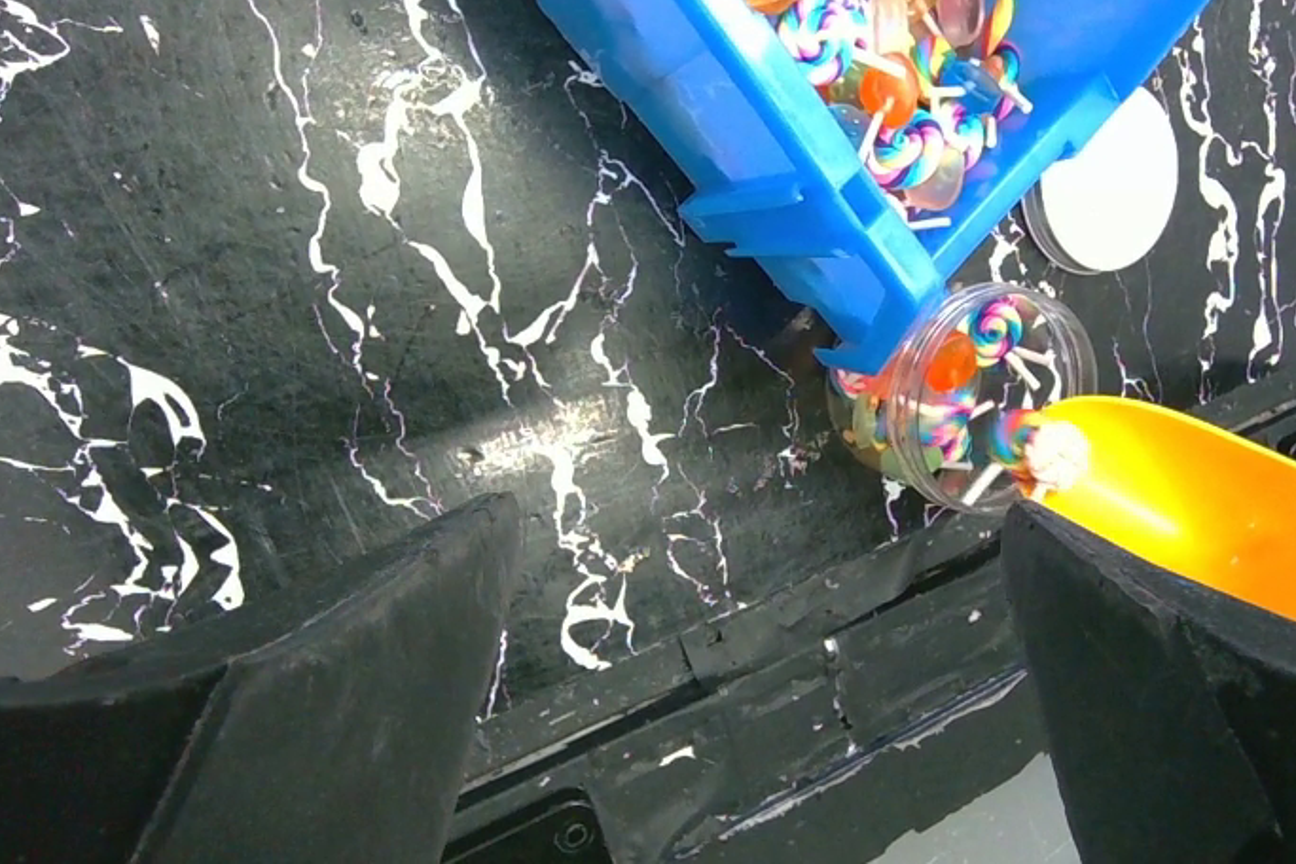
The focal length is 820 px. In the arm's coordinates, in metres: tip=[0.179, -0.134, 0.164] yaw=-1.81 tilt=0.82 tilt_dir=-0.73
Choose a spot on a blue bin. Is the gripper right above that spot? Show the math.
Blue bin: pixel (681, 50)
Going straight down, the gripper lands at: (566, 400)
Offset right in the picture ~ 0.017 m
Offset up in the picture ~ 0.100 m
Picture right, in the arm's axes = (cos(yaw), sin(yaw)) = (cos(-1.81), sin(-1.81)) = (-0.237, -0.972)
Picture up, in the arm's axes = (-sin(yaw), cos(yaw)) = (0.972, -0.237)
Move = offset right * picture right + offset up * picture up = 0.017 * (-0.237, -0.972) + 0.100 * (0.972, -0.237) = (0.093, -0.040) m
Goal = tip + move = (0.179, -0.134) + (0.093, -0.040) = (0.272, -0.174) m
Distance to move = sqrt(0.093**2 + (-0.040)**2) = 0.101 m
Lined up (within 0.02 m)? 0.101 >= 0.02, so no
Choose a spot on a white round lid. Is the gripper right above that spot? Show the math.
White round lid: pixel (1105, 186)
Going straight down, the gripper lands at: (566, 400)
Offset right in the picture ~ 0.235 m
Offset up in the picture ~ 0.081 m
Picture right, in the arm's axes = (cos(yaw), sin(yaw)) = (cos(-1.81), sin(-1.81)) = (-0.237, -0.972)
Picture up, in the arm's axes = (-sin(yaw), cos(yaw)) = (0.972, -0.237)
Move = offset right * picture right + offset up * picture up = 0.235 * (-0.237, -0.972) + 0.081 * (0.972, -0.237) = (0.023, -0.248) m
Goal = tip + move = (0.179, -0.134) + (0.023, -0.248) = (0.202, -0.382) m
Distance to move = sqrt(0.023**2 + (-0.248)**2) = 0.249 m
Lined up (within 0.02 m)? 0.249 >= 0.02, so no
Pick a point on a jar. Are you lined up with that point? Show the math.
Jar: pixel (993, 357)
Going straight down, the gripper lands at: (566, 400)
Offset right in the picture ~ 0.143 m
Offset up in the picture ~ 0.013 m
Picture right, in the arm's axes = (cos(yaw), sin(yaw)) = (cos(-1.81), sin(-1.81)) = (-0.237, -0.972)
Picture up, in the arm's axes = (-sin(yaw), cos(yaw)) = (0.972, -0.237)
Move = offset right * picture right + offset up * picture up = 0.143 * (-0.237, -0.972) + 0.013 * (0.972, -0.237) = (-0.021, -0.142) m
Goal = tip + move = (0.179, -0.134) + (-0.021, -0.142) = (0.158, -0.276) m
Distance to move = sqrt((-0.021)**2 + (-0.142)**2) = 0.144 m
Lined up (within 0.02 m)? 0.144 >= 0.02, so no
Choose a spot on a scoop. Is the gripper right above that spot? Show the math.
Scoop: pixel (1217, 508)
Going straight down, the gripper lands at: (566, 400)
Offset right in the picture ~ 0.194 m
Offset up in the picture ~ -0.035 m
Picture right, in the arm's axes = (cos(yaw), sin(yaw)) = (cos(-1.81), sin(-1.81)) = (-0.237, -0.972)
Picture up, in the arm's axes = (-sin(yaw), cos(yaw)) = (0.972, -0.237)
Move = offset right * picture right + offset up * picture up = 0.194 * (-0.237, -0.972) + (-0.035) * (0.972, -0.237) = (-0.080, -0.180) m
Goal = tip + move = (0.179, -0.134) + (-0.080, -0.180) = (0.099, -0.314) m
Distance to move = sqrt((-0.080)**2 + (-0.180)**2) = 0.197 m
Lined up (within 0.02 m)? 0.197 >= 0.02, so no
